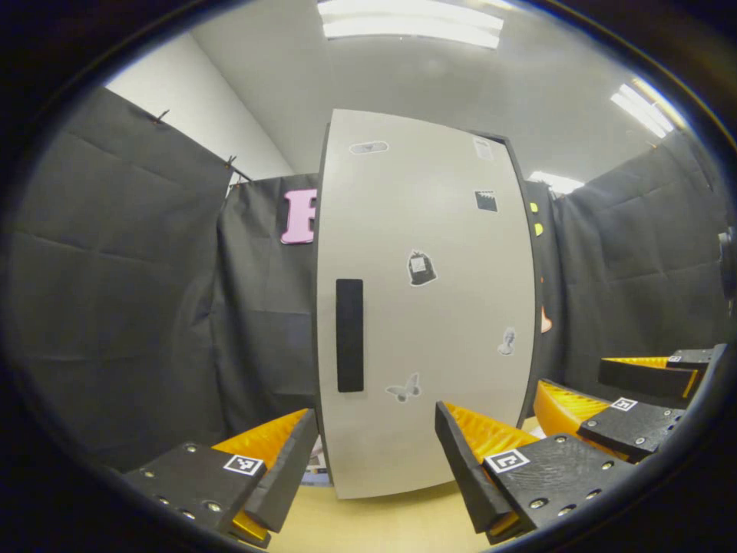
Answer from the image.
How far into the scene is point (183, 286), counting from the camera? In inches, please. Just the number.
31.8
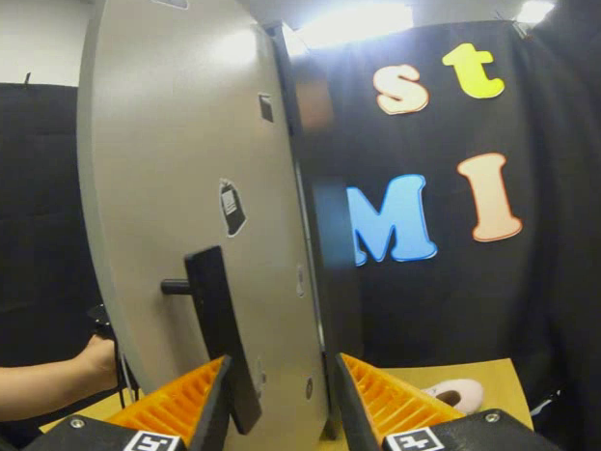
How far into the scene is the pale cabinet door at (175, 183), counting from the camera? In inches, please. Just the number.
7.6
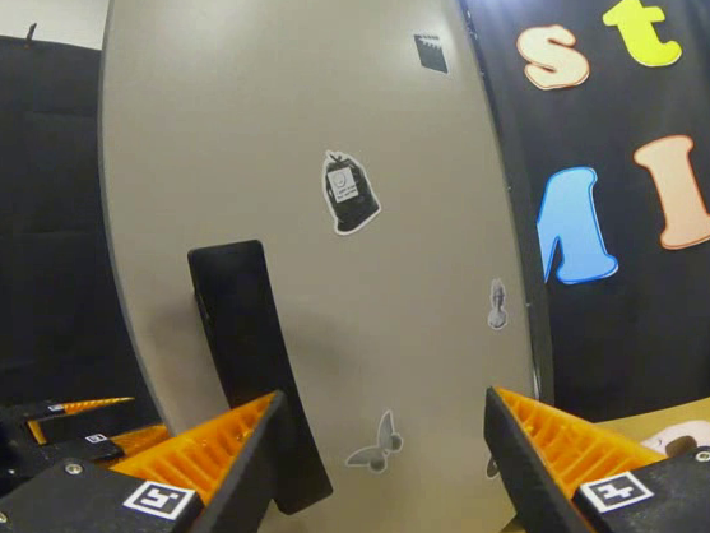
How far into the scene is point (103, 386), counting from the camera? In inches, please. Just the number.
36.4
